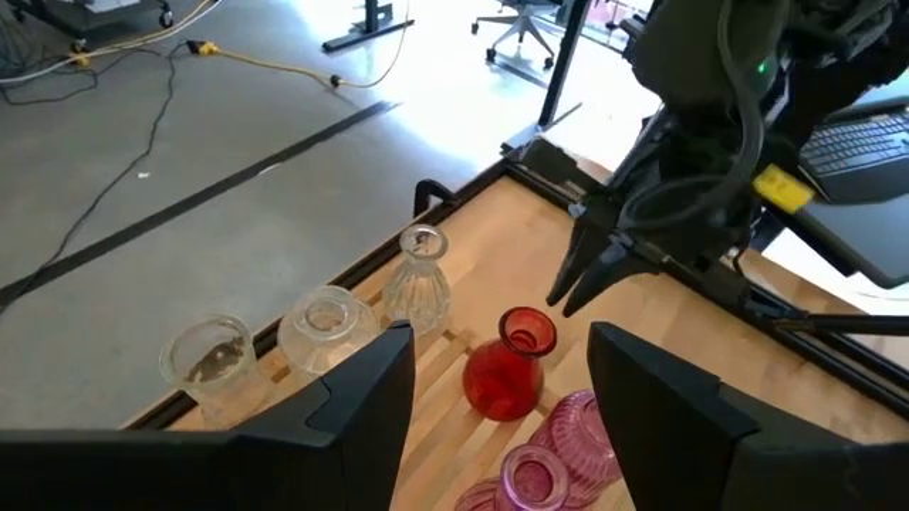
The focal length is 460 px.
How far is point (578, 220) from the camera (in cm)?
32.7
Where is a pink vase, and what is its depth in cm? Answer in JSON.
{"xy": [529, 488], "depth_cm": 23.1}
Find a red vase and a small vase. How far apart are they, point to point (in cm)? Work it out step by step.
Red vase: pixel (516, 369), depth ≈ 38.6 cm
Small vase: pixel (415, 291), depth ≈ 39.6 cm
Difference across the image ≈ 10.7 cm
Depth difference = 39.6 − 38.6 = 1.0 cm
Distance = √(difference across the image² + depth difference²) = √(10.7² + 1.0²) = 10.7 cm
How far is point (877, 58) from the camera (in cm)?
27.0
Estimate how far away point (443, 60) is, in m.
2.994
